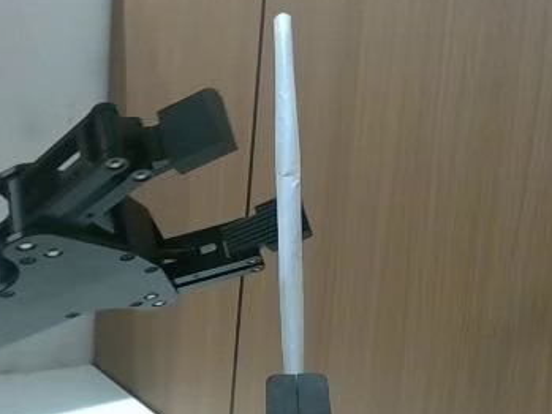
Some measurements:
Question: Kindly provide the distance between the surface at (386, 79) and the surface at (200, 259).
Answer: 29.7 centimetres

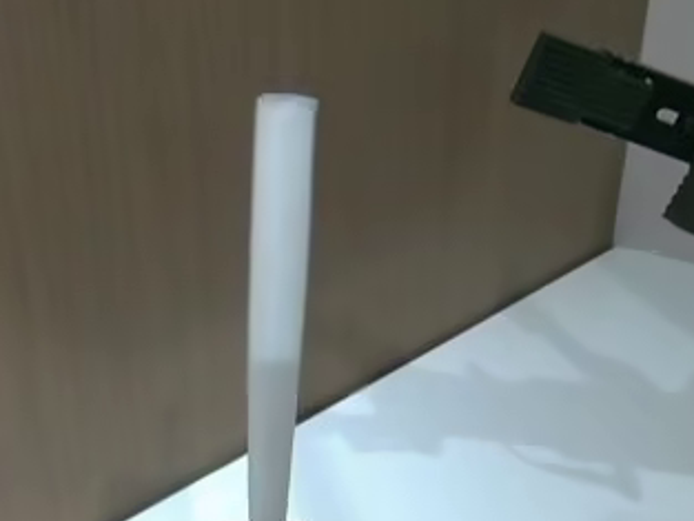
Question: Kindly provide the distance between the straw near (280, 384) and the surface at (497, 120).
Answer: 55.3 centimetres

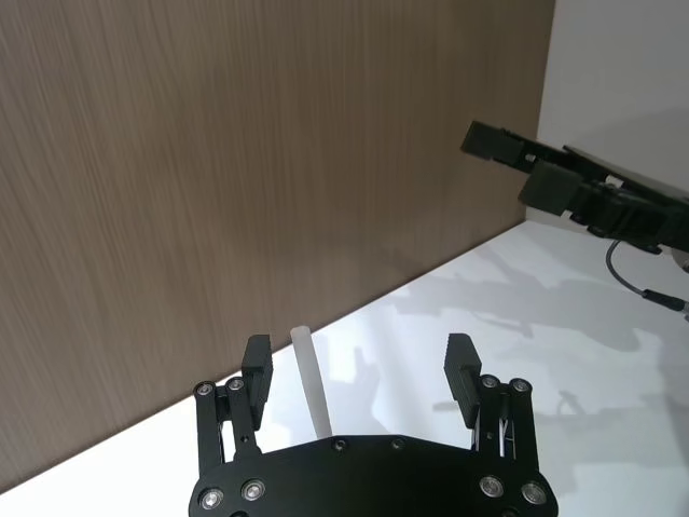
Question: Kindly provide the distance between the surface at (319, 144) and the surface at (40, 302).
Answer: 29.7 centimetres

